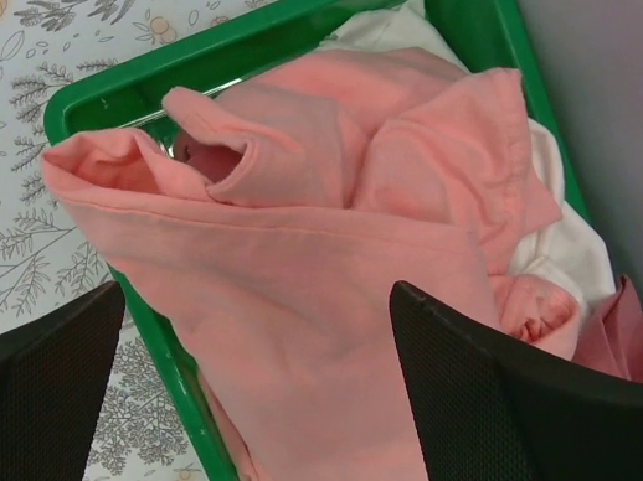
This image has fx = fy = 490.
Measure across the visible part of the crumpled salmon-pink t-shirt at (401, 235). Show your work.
Actual size ≈ 20.7 cm
Opposite edges: (197, 363), (555, 139)
Size in pixels = √((555 − 197)² + (363 − 139)²) = 422 px
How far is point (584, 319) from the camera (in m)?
0.253
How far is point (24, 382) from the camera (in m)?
0.088
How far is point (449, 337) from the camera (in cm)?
10.2
